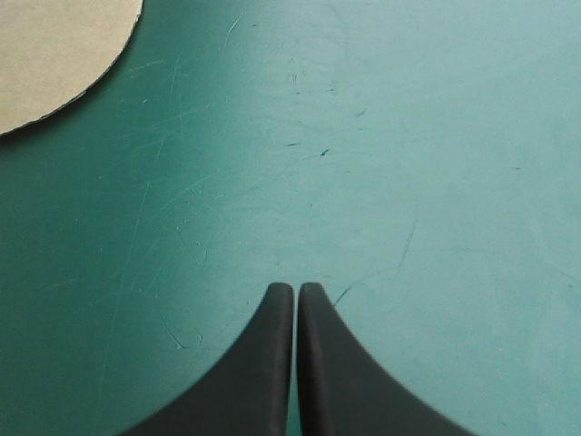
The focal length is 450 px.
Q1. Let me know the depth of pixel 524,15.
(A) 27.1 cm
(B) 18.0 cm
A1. (A) 27.1 cm

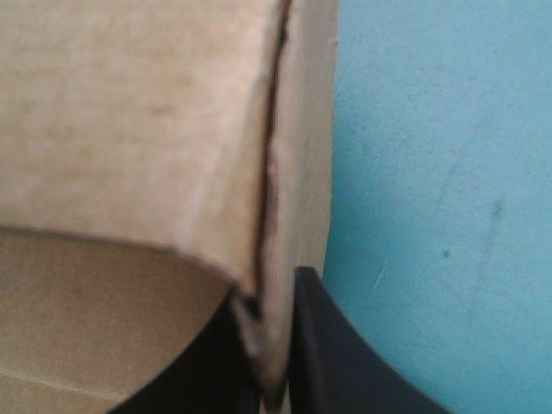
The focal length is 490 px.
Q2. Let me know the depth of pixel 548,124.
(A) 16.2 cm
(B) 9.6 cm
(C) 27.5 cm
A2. (C) 27.5 cm

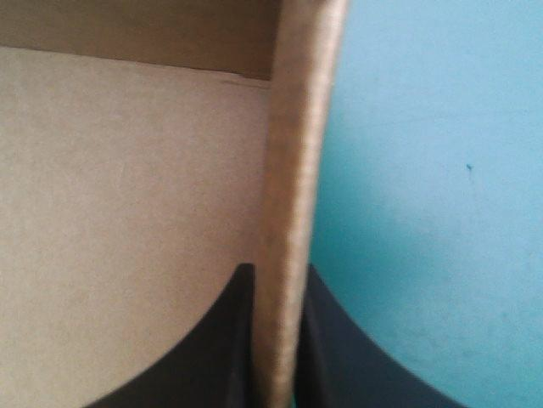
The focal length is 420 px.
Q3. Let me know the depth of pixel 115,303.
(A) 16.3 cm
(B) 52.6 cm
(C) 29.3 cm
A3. (A) 16.3 cm

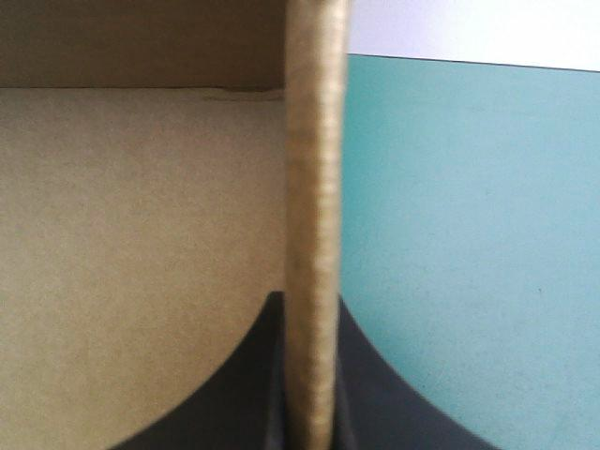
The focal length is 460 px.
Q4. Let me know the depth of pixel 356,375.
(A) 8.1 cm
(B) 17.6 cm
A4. (A) 8.1 cm

